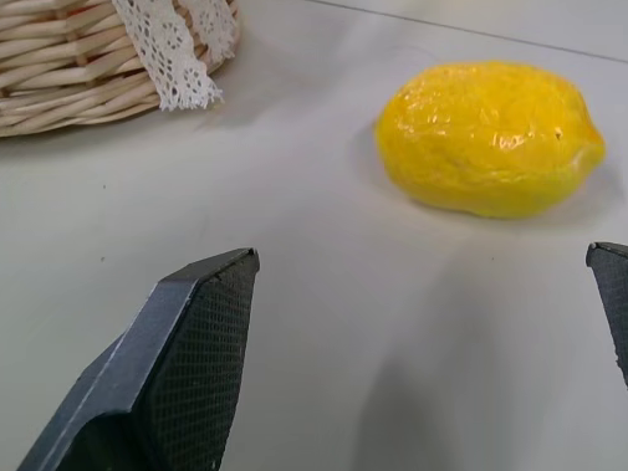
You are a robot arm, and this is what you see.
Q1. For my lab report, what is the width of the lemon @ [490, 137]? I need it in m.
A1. Approximately 0.077 m.

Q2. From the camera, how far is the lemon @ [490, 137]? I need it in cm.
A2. Looks like 15.5 cm.

